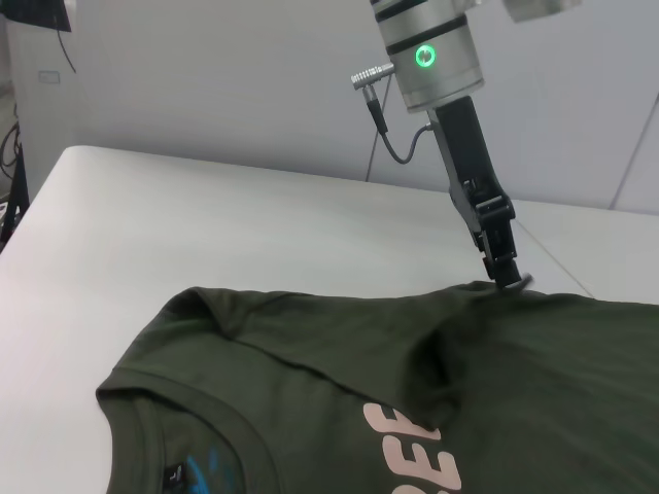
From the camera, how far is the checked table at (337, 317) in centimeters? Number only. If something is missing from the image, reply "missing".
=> missing
camera to the grey wall at (206, 71) distance pls
Report lengths in centimeters. Number only. If something is missing from the image, reply "missing".
=> 75.8
